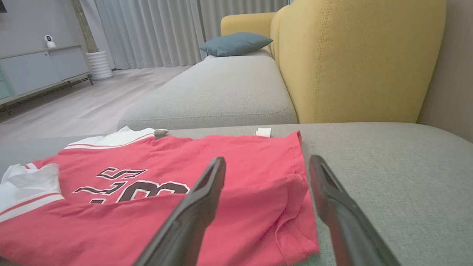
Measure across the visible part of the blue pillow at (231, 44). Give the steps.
Physical span: about 52.5 cm
Edges: (204, 51), (267, 37)
Apparent span = sqrt((267 - 204)^2 + (51 - 37)^2) = 65 px
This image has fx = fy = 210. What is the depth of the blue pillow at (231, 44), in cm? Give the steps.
Distance = focal length * physical span / apparent span = 210 * 52.5 / 65 = 169.6 cm
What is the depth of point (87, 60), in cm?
255.0
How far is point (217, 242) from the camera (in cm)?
18.1
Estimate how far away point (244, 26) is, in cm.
251.4
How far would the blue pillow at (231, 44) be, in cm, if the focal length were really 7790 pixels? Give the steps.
Distance = focal length * physical span / apparent span = 7790 * 52.5 / 65 = 6291.9 cm
